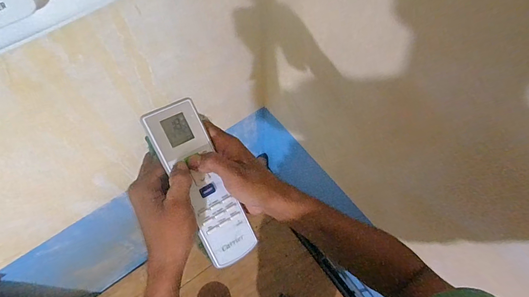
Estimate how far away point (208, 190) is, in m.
0.332
